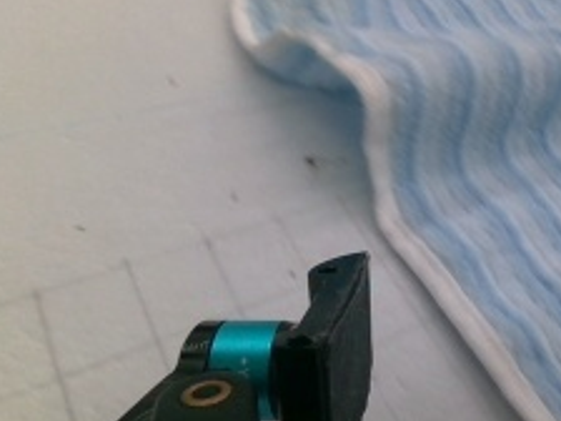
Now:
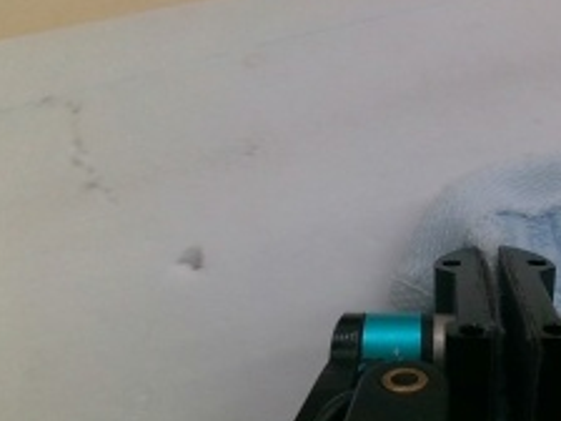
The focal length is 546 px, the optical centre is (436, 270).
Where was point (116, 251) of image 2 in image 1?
out of view
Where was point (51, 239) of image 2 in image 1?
out of view
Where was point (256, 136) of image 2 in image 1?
out of view
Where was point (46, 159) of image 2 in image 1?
out of view
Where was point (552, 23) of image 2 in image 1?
out of view
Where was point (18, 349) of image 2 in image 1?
out of view
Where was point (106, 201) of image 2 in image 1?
out of view
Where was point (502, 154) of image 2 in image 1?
out of view
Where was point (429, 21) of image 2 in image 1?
out of view
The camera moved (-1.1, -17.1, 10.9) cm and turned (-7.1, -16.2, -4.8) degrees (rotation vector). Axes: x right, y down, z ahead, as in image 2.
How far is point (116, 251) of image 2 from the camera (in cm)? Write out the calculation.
Same point in image 1: out of view, so can't triangulate
Depth ~ 12.4 cm
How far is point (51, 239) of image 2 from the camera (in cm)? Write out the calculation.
Same point in image 1: out of view, so can't triangulate
Depth ~ 12.6 cm
